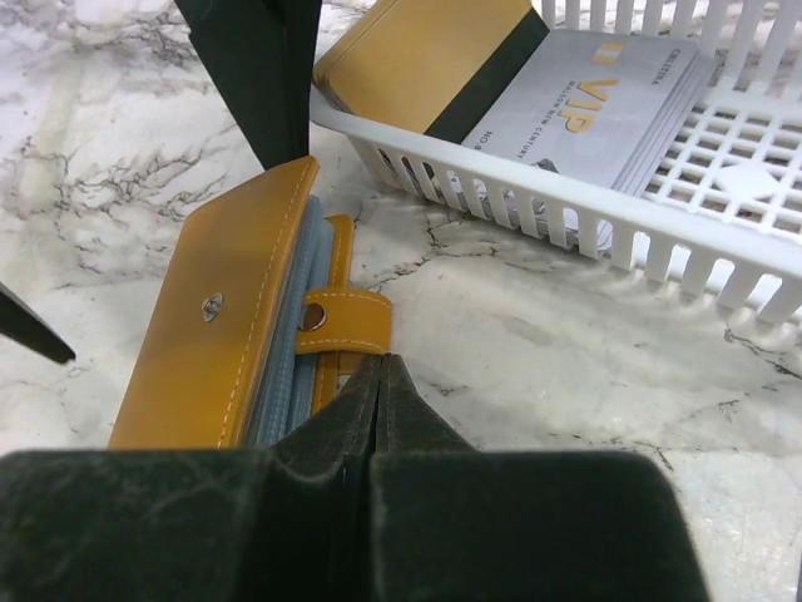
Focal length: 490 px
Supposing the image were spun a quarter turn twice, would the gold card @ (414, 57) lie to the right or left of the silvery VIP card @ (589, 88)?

right

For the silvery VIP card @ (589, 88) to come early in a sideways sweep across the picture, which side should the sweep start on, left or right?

right

